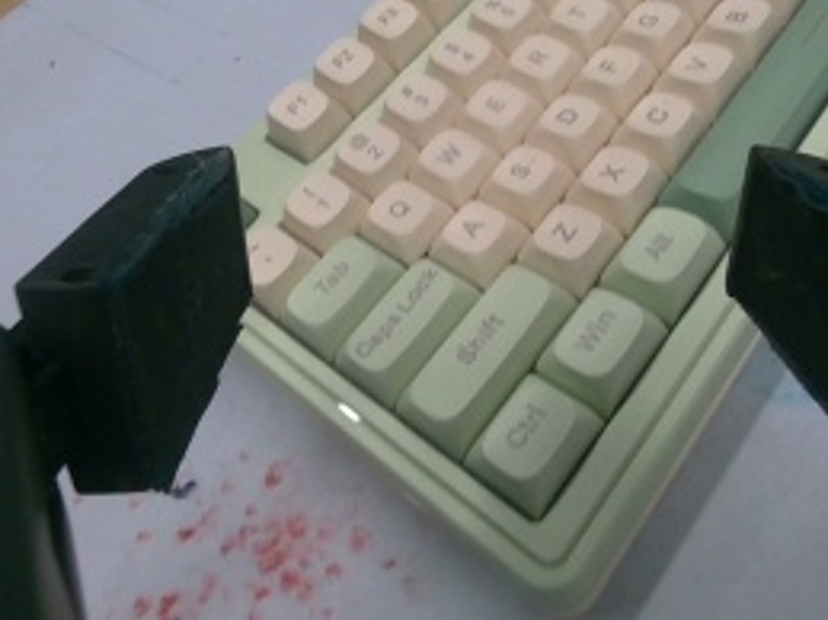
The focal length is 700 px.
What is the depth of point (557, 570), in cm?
12.3
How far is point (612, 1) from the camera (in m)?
0.192
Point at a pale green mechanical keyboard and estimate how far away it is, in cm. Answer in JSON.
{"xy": [682, 4], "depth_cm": 18.4}
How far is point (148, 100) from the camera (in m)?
0.278
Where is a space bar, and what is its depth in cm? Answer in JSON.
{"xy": [772, 113], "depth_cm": 15.6}
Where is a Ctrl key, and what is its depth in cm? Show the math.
Pixel: (535, 439)
Edges: (502, 489), (565, 397)
Span in the image = sqrt((565 - 502)^2 + (489 - 397)^2) = 112 px
Actual span: about 2.0 cm
Distance = focal length * actual span / span in the image = 700 * 2.0 / 112 = 12.5 cm
